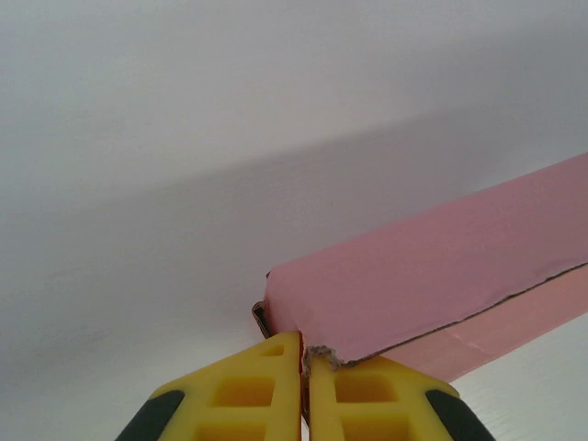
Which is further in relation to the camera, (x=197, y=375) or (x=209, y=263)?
(x=209, y=263)

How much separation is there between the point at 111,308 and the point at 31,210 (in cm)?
6.6

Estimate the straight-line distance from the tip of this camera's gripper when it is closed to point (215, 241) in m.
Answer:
0.113

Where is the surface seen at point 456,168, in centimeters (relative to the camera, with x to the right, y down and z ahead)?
(10.5, -3.3, 22.9)

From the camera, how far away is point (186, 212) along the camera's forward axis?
19.6cm

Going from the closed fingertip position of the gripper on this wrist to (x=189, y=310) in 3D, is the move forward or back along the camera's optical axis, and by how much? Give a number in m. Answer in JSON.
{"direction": "forward", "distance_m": 0.092}

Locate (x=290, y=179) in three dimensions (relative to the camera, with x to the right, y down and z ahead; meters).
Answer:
(0.000, -0.024, 0.210)

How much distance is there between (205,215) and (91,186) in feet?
0.205

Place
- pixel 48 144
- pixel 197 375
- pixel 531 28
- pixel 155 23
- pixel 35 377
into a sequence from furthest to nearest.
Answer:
1. pixel 531 28
2. pixel 155 23
3. pixel 48 144
4. pixel 35 377
5. pixel 197 375

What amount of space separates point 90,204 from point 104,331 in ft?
0.217

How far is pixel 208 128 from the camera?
0.210m

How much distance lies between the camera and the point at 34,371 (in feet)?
0.550

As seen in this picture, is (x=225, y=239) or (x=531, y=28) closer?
(x=225, y=239)

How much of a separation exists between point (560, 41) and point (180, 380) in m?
0.344

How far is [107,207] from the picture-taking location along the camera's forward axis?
0.191 m

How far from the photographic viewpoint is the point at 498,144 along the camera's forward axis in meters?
0.239

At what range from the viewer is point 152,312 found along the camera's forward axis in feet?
0.596

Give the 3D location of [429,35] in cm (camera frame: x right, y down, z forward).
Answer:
(9.8, -13.1, 25.3)

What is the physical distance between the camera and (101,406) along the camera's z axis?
0.169 meters

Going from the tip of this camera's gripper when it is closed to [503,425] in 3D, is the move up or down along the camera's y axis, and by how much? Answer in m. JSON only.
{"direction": "down", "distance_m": 0.078}

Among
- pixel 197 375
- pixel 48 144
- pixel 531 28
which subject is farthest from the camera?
pixel 531 28

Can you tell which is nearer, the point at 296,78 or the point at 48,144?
the point at 48,144

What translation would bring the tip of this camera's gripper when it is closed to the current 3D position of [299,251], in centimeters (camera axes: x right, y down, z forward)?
(0.2, -1.7, 10.8)

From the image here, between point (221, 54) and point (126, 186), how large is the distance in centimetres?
10.1

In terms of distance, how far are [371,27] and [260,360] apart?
0.800 ft

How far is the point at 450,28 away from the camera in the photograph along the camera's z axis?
0.844ft

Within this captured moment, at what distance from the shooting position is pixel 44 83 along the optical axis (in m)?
0.202
